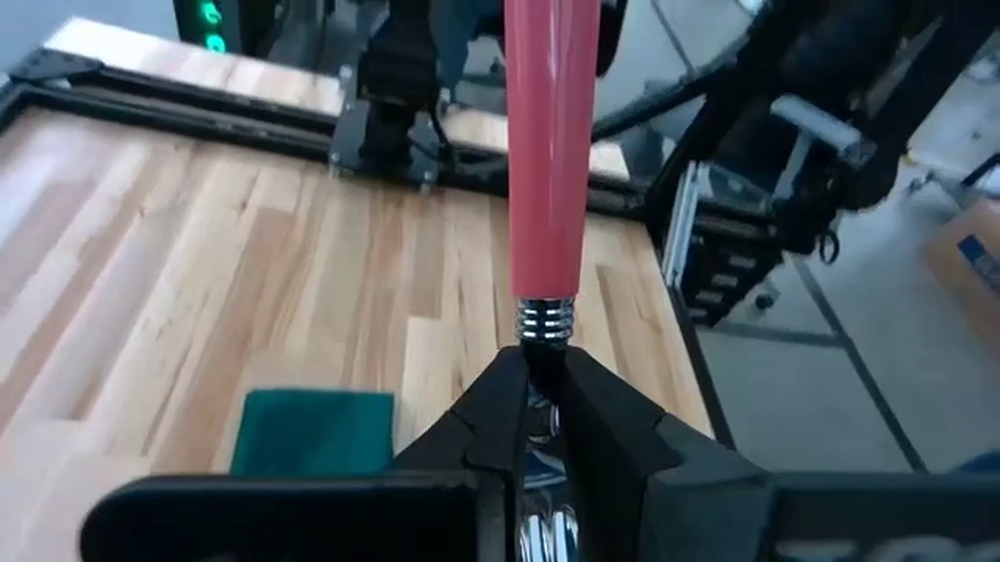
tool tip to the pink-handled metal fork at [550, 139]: 2.0 in
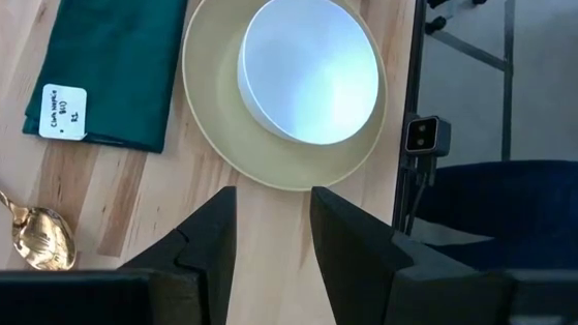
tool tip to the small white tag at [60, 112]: 10.4 in
